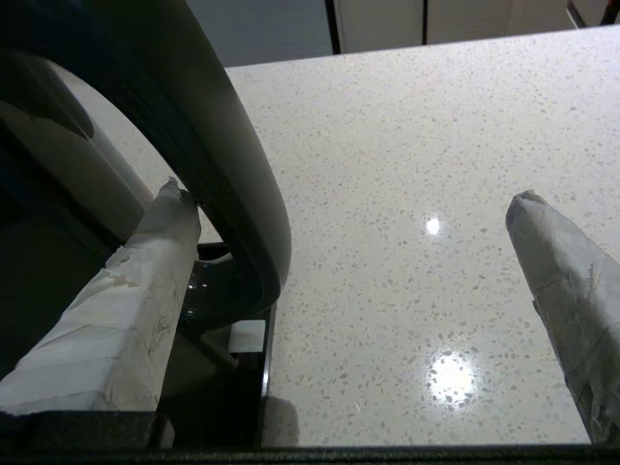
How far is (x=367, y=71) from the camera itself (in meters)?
0.42

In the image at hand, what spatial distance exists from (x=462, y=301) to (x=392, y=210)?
0.09 meters

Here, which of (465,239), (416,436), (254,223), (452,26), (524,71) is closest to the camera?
(254,223)

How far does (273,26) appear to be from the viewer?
1.45 meters

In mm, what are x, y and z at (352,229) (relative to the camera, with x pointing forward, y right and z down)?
(303, 31, -2)

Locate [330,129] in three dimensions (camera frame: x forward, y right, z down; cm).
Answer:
(37.4, 1.9, -9.3)

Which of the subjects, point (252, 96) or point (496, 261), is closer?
point (496, 261)

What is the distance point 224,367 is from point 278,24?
145.4cm

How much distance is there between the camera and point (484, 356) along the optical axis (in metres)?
0.23

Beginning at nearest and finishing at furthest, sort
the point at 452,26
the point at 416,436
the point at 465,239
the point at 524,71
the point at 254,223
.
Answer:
the point at 254,223, the point at 416,436, the point at 465,239, the point at 524,71, the point at 452,26

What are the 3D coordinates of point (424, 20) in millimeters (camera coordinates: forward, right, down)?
(1456, 406, -752)

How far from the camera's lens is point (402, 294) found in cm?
26.5

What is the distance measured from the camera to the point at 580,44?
14.89 inches

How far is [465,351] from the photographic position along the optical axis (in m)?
0.24

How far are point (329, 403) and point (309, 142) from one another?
0.22 metres

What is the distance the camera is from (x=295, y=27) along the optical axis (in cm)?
145.4

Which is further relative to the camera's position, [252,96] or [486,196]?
[252,96]

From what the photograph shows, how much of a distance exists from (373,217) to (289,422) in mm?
150

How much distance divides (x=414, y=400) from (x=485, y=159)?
0.19 m

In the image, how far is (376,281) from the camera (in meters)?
0.27

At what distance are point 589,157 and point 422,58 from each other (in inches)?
7.43

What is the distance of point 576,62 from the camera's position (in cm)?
36.6

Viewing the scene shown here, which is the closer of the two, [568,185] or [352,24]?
[568,185]
